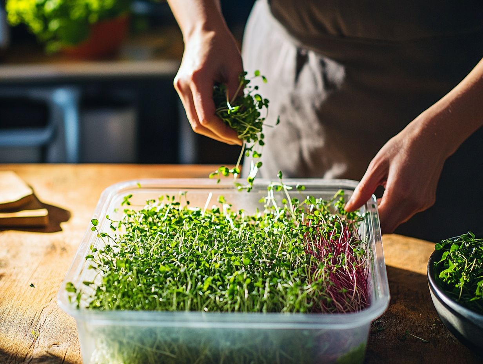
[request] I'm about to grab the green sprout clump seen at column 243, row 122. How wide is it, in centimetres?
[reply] I'd put it at 5.9 cm.
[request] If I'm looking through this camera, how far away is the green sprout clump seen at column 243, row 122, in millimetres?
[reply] 733 mm, roughly.
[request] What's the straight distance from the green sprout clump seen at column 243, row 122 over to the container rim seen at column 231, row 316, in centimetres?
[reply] Close to 22.4 cm.
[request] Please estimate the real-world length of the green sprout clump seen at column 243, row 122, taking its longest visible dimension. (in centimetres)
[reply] Probably 11.2 cm.
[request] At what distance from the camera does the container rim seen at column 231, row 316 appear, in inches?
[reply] Depth: 22.6 in.
